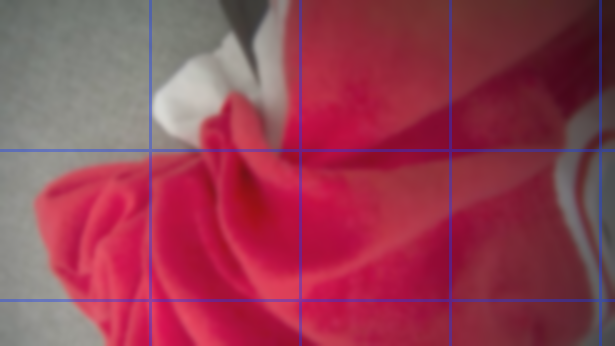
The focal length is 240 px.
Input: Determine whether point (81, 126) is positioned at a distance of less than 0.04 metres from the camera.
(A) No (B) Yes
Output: A
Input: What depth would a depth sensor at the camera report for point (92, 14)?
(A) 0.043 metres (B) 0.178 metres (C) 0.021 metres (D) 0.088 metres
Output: D
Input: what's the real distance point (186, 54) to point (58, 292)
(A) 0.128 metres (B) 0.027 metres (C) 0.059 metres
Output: A
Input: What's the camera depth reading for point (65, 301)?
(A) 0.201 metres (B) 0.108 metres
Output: B
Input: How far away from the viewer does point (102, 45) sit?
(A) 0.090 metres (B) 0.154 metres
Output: A
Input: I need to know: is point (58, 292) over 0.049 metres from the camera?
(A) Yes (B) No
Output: A
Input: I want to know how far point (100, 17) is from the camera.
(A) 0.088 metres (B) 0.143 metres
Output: A
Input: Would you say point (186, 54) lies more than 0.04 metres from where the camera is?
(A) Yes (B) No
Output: A
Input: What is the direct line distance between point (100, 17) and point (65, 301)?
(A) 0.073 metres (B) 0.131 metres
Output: B
